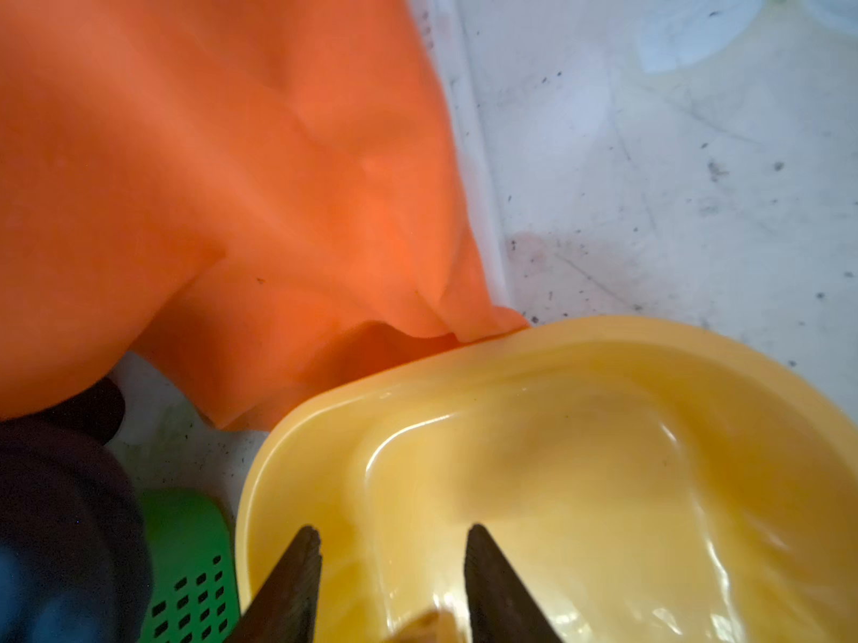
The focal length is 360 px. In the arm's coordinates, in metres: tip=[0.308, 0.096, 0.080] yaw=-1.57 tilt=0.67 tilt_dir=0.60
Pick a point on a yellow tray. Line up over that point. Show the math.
Yellow tray: at (688, 505)
Where the gripper would land: (455, 475)
Gap right in the image: about 0.080 m
Gap up in the image: about 0.000 m
Image right, in the arm's axes = (cos(yaw), sin(yaw)) = (cos(-1.57), sin(-1.57)) = (0.001, -1.000)
Image up, in the arm's axes = (-sin(yaw), cos(yaw)) = (1.000, 0.001)
Move = gap right * image right + gap up * image up = 0.080 * (0.001, -1.000) + 0.000 * (1.000, 0.001) = (0.000, -0.080) m
Target = tip + move = (0.308, 0.096) + (0.000, -0.080) = (0.308, 0.016) m
Length of the move = sqrt(0.000^2 + (-0.080)^2) = 0.080 m
Lined up to begin with (within 0.02 m)? 0.080 >= 0.02, so no
